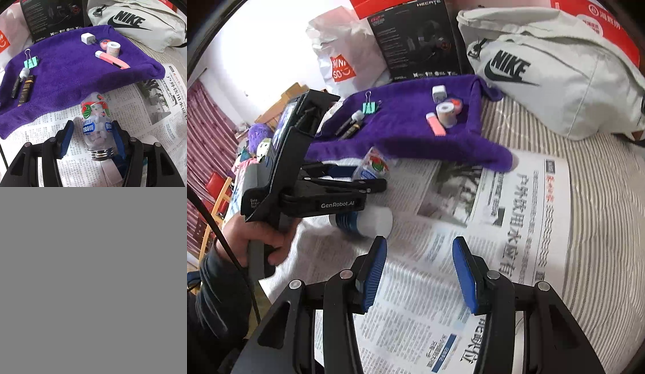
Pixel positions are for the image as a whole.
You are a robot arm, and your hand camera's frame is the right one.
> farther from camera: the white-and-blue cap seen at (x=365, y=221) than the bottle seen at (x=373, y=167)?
Nope.
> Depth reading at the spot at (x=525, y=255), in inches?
5.6 in.
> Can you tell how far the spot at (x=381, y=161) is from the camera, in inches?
9.2 in.
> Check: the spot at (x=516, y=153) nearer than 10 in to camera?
Yep.
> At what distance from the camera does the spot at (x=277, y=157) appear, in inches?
4.0 in.
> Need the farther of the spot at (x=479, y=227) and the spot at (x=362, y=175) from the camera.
The spot at (x=362, y=175).
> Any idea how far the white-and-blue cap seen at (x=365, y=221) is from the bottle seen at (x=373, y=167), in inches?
3.1 in.
